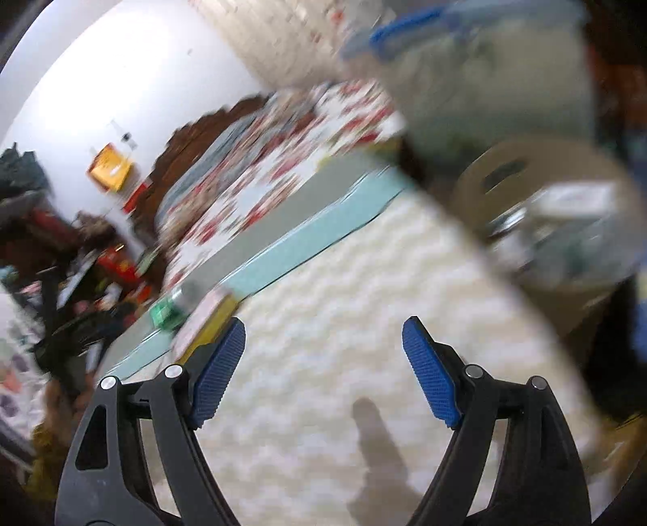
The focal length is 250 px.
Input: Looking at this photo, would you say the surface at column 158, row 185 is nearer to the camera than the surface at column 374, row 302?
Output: no
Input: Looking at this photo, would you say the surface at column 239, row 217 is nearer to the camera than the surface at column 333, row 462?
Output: no
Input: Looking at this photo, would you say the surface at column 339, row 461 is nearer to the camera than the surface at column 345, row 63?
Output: yes
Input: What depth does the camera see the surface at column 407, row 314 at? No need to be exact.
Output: about 16 cm
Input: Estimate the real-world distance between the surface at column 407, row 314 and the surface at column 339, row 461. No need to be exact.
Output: about 11 cm
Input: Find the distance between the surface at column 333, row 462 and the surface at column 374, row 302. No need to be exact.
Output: about 12 cm
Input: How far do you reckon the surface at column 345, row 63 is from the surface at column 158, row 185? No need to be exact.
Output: about 185 cm
